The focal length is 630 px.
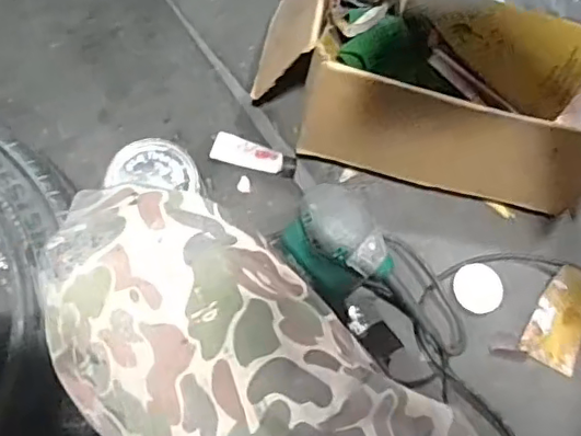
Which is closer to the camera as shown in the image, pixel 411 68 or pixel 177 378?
pixel 177 378

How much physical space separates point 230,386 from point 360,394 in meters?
0.08

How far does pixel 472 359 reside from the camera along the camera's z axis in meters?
0.78

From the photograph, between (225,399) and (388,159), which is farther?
(388,159)

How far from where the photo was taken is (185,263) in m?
0.35

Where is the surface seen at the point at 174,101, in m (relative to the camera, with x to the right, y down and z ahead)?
(-0.155, -0.156, 0.814)

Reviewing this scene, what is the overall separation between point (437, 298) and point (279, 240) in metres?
0.21

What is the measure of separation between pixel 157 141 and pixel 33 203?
0.464 ft

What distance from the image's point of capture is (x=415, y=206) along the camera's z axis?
0.83 m

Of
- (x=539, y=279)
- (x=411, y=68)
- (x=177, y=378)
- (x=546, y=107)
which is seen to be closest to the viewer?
(x=177, y=378)

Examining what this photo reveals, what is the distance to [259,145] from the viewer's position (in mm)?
810

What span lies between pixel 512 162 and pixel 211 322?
46.6 centimetres

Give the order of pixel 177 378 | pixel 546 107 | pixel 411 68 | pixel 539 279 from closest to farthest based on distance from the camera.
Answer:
pixel 177 378 < pixel 546 107 < pixel 411 68 < pixel 539 279

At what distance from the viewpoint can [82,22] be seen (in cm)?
83.3

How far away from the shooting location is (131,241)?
0.34 m

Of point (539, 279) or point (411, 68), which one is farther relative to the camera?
point (539, 279)

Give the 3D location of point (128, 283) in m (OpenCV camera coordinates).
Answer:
(-0.088, 0.034, 0.338)

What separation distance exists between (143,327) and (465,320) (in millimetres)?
538

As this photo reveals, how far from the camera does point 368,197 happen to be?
0.82 metres

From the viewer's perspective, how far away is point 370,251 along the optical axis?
2.183 ft

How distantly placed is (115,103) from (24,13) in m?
0.18

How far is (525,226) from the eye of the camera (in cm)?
82.2

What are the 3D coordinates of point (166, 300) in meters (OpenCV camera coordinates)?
(-0.067, 0.043, 0.341)
